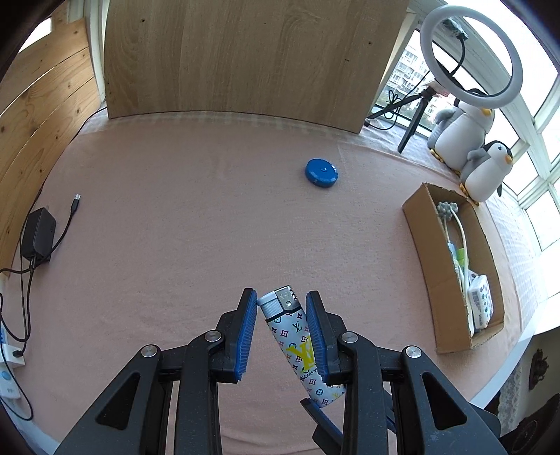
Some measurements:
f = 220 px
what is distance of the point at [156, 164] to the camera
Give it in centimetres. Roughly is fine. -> Approx. 26 centimetres
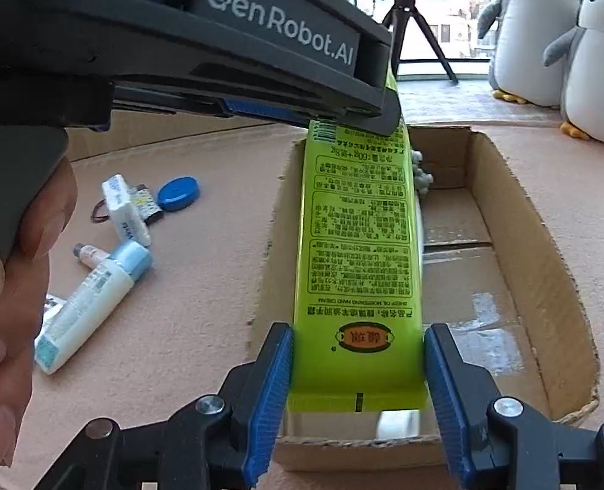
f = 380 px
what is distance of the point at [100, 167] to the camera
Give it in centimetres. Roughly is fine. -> Approx. 53 centimetres
